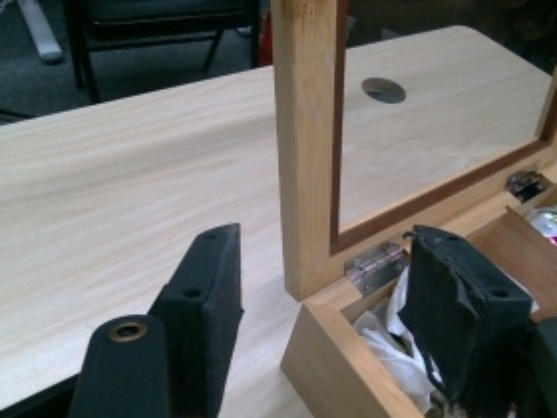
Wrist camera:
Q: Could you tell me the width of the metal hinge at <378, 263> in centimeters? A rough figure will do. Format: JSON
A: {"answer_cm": 2}
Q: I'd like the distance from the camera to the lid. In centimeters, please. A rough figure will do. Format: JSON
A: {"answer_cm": 20}
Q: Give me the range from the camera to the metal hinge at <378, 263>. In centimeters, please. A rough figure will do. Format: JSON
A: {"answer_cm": 22}
